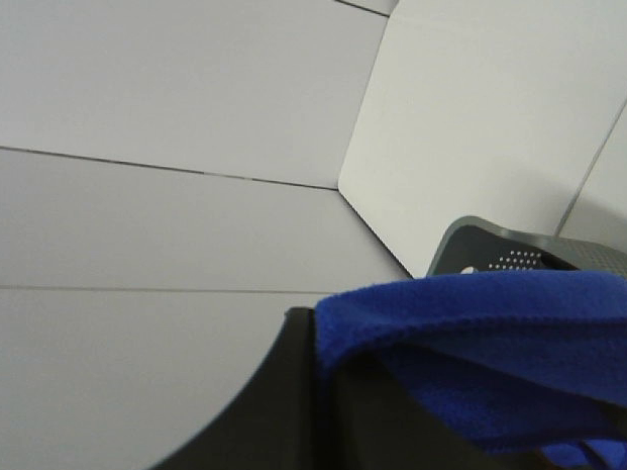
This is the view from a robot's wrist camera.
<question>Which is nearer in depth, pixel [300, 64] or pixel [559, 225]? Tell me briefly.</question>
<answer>Of pixel [300, 64] and pixel [559, 225], the camera is closer to pixel [559, 225].</answer>
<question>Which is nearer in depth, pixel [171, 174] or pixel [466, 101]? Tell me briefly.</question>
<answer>Of pixel [171, 174] and pixel [466, 101], the camera is closer to pixel [466, 101].</answer>
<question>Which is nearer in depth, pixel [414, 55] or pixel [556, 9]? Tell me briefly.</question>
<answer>Of pixel [414, 55] and pixel [556, 9], the camera is closer to pixel [556, 9].</answer>
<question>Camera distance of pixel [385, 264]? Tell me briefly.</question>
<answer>Pixel [385, 264] lies at roughly 93.6 cm from the camera.</answer>
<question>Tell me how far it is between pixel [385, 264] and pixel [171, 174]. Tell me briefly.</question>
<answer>Straight-line distance, pixel [385, 264] to pixel [171, 174]: 47.2 cm.</answer>
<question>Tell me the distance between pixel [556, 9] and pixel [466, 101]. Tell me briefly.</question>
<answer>The 3D distance between pixel [556, 9] and pixel [466, 101] comes to 18.4 cm.</answer>
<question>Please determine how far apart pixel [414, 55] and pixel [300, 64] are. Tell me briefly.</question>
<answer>As the crow flies, pixel [414, 55] to pixel [300, 64] is 23.1 cm.</answer>
